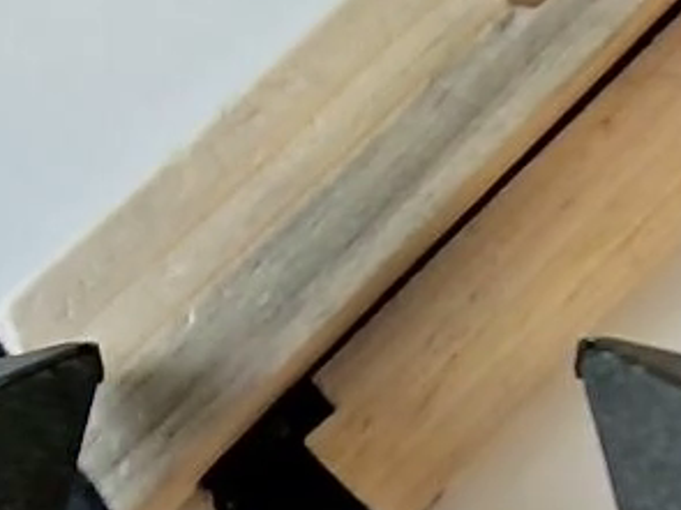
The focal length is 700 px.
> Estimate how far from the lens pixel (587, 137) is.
Roughly 0.120 m
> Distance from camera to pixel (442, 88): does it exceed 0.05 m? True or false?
True
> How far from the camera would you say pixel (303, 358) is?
Roughly 0.105 m
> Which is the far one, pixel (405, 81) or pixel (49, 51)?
Pixel (49, 51)
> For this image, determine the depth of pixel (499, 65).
Roughly 0.114 m
